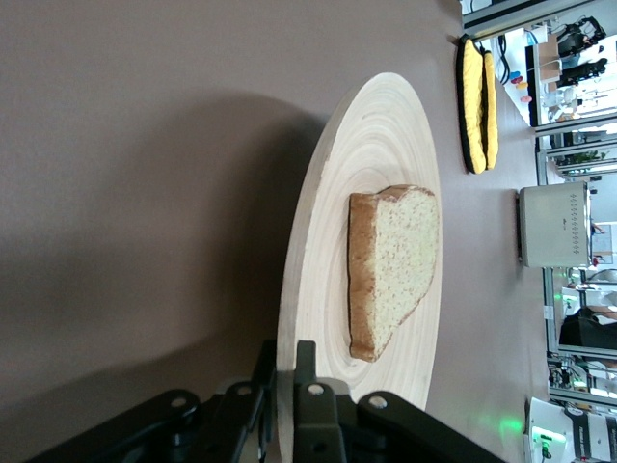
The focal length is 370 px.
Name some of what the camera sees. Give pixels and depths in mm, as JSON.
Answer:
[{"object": "plate", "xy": [376, 145], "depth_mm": 259}, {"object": "toast", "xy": [400, 261], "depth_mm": 278}]

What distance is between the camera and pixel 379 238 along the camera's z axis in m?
0.25

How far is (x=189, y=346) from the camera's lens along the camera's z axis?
0.19m

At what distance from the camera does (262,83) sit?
24.1 cm

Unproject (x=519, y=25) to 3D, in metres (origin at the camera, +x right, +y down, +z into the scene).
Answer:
(0.347, -0.351, 0.619)

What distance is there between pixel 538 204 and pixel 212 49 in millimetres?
1157

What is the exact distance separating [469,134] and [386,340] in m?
0.49

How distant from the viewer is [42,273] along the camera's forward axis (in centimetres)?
13.8

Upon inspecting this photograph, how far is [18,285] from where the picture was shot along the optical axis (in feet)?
0.43

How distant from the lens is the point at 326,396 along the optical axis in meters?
0.12

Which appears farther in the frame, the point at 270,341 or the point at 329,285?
the point at 329,285

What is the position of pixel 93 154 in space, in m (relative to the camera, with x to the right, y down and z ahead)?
(-0.091, -0.034, 0.156)

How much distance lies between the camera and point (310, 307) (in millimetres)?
203

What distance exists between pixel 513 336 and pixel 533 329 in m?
0.45

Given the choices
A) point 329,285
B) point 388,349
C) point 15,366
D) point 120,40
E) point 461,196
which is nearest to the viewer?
point 15,366

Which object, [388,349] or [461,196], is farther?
[461,196]

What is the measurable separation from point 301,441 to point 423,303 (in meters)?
0.29

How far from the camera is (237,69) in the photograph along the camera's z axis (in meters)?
0.22
